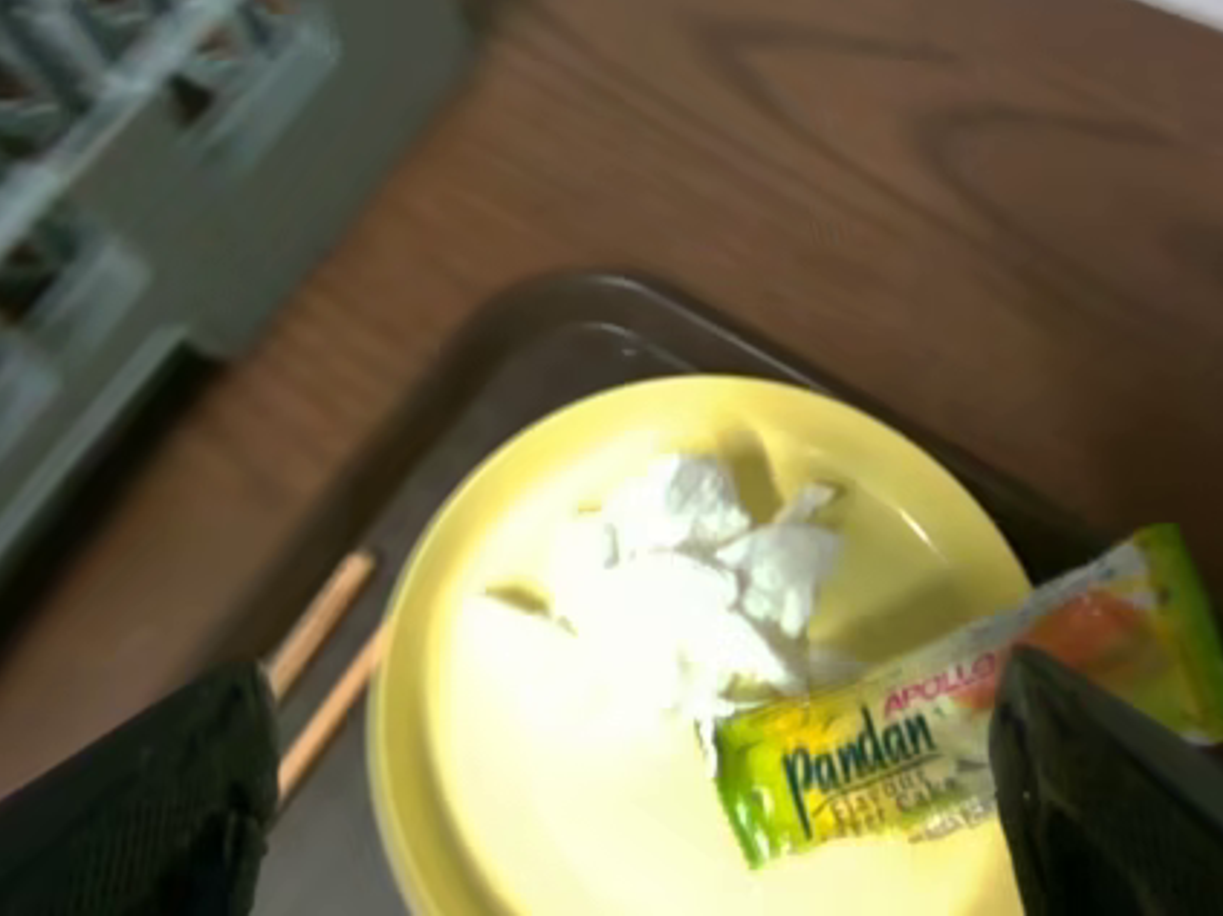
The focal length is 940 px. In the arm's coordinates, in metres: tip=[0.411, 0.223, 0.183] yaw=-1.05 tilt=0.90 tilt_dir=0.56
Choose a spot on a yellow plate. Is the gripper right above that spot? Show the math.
Yellow plate: pixel (545, 801)
Where the gripper would land: (650, 817)
Gap right in the image ≈ -0.029 m
Gap up in the image ≈ 0.004 m
Image right, in the arm's axes = (cos(yaw), sin(yaw)) = (cos(-1.05), sin(-1.05)) = (0.498, -0.867)
Image up, in the arm's axes = (-sin(yaw), cos(yaw)) = (0.867, 0.498)
Move = gap right × image right + gap up × image up = -0.029 × (0.498, -0.867) + 0.004 × (0.867, 0.498) = (-0.011, 0.027) m
Goal = tip + move = (0.411, 0.223) + (-0.011, 0.027) = (0.400, 0.250) m
Length of the move = √((-0.011)² + 0.027²) = 0.029 m
Lined up (within 0.02 m)? 0.029 ≥ 0.02, so no
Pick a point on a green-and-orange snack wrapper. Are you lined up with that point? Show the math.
Green-and-orange snack wrapper: pixel (851, 761)
Where the gripper would land: (650, 817)
Gap right in the image ≈ 0.054 m
Gap up in the image ≈ 0.013 m
Image right, in the arm's axes = (cos(yaw), sin(yaw)) = (cos(-1.05), sin(-1.05)) = (0.498, -0.867)
Image up, in the arm's axes = (-sin(yaw), cos(yaw)) = (0.867, 0.498)
Move = gap right × image right + gap up × image up = 0.054 × (0.498, -0.867) + 0.013 × (0.867, 0.498) = (0.038, -0.040) m
Goal = tip + move = (0.411, 0.223) + (0.038, -0.040) = (0.449, 0.183) m
Length of the move = √(0.038² + (-0.040)²) = 0.055 m
Lined up (within 0.02 m)? 0.055 ≥ 0.02, so no
